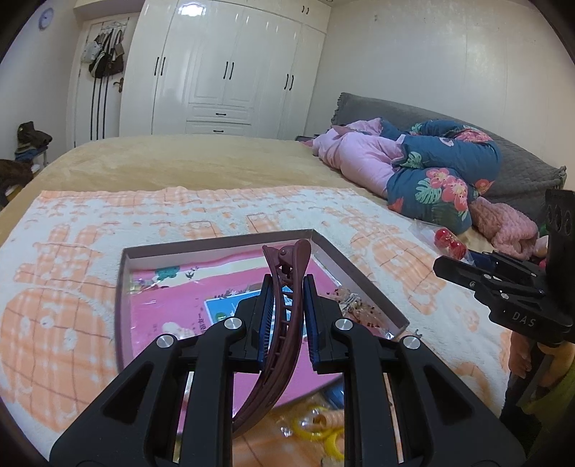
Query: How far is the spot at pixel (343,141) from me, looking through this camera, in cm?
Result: Somewhere near 94.0 cm.
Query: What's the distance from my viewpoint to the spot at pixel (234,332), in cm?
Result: 6.9 cm or so.
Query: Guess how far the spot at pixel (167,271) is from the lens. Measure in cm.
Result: Somewhere near 26.5 cm.
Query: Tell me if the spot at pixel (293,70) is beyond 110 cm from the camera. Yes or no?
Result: Yes.
